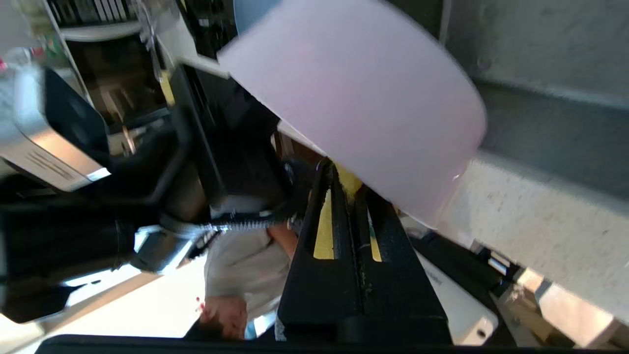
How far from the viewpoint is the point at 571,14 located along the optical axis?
15.22 inches

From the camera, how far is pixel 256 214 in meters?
0.201

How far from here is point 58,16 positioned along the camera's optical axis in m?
1.000

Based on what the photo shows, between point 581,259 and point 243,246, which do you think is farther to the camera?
point 243,246

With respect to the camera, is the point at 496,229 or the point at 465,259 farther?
the point at 465,259

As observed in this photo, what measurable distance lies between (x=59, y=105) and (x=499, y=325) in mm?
510

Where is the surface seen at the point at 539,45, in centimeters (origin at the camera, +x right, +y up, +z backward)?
(30.2, 17.8, -42.2)

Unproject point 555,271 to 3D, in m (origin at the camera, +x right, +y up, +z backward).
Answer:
(0.233, -0.091, -0.304)

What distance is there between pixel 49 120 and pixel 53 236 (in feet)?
0.256

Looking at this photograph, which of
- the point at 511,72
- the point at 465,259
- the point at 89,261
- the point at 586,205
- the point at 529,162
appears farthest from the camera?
the point at 465,259

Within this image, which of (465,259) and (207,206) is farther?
(465,259)

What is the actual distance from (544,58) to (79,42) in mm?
1297

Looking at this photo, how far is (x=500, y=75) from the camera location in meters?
0.469

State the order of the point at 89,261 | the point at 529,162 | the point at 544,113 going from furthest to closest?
the point at 544,113 > the point at 529,162 > the point at 89,261

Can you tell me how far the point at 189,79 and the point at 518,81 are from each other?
456mm

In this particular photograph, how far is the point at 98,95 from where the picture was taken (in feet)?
3.816

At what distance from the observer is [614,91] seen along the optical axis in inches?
14.64

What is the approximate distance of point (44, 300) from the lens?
0.590 ft

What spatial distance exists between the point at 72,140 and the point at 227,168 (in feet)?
0.246

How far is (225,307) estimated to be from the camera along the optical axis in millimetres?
1213

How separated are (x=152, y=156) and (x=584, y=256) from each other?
362 millimetres

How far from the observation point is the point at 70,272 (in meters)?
0.185

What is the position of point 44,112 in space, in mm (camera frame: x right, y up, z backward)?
(-121, 29, -140)
